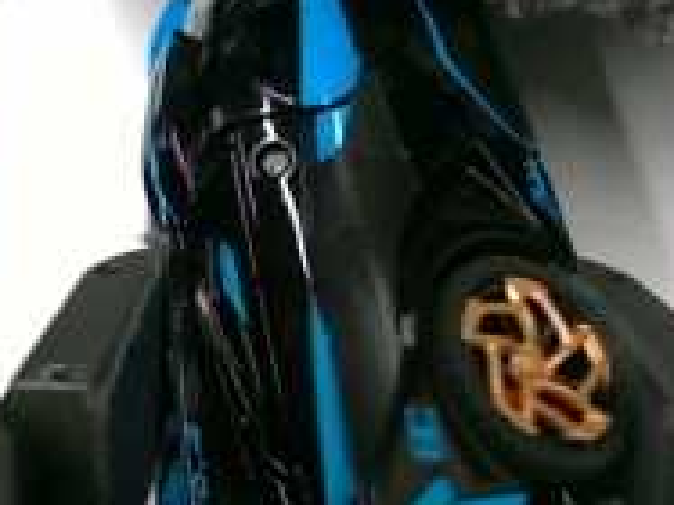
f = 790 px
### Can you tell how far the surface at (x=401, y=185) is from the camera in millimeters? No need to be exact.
79 mm.

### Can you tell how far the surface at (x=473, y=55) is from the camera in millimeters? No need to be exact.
90 mm.

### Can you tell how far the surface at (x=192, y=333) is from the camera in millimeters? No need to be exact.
89 mm.

